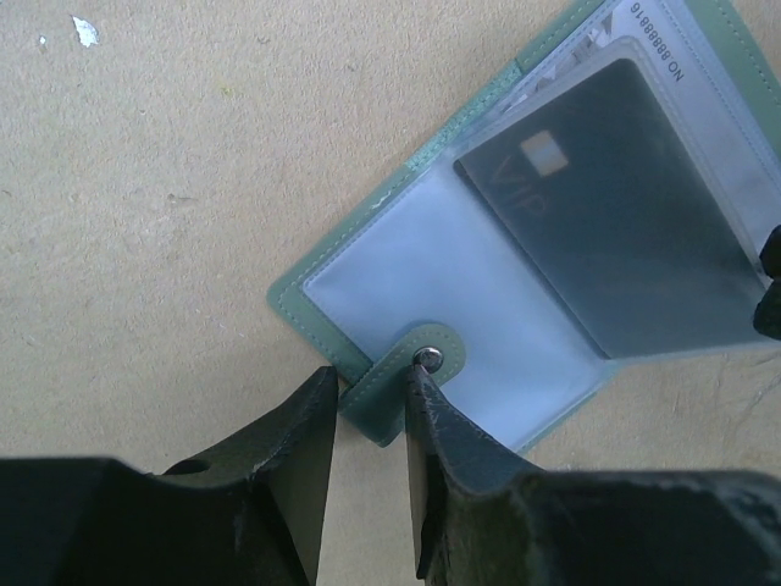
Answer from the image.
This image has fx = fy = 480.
Distance the end effector must still advance to come level with the card holder at (x=605, y=255)? Tell me briefly. 15 millimetres along the approach axis.
How far forward until the jaws are level with the grey credit card? Tell me briefly. 20 millimetres or so.
Does the end effector need a leftward or rightward shift to align with the grey credit card? Tell me briefly. I'm going with right.
Determine whether the card holder at (x=605, y=255) is positioned to the right of the gripper in the frame. (yes/no) Yes.
